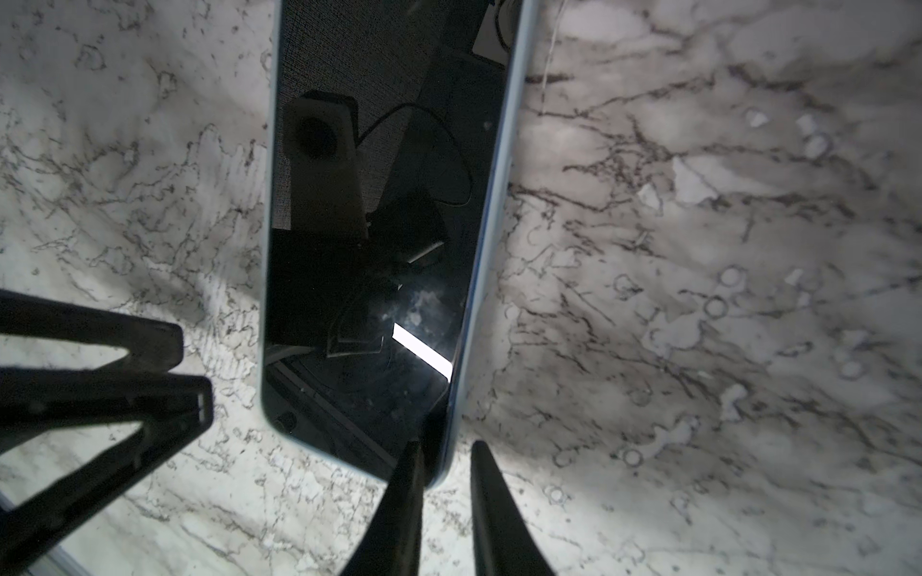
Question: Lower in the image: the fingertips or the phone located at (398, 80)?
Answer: The fingertips

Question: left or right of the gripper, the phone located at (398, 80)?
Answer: Left

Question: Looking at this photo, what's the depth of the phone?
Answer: 0.092 m

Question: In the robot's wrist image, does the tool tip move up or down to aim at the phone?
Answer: Up

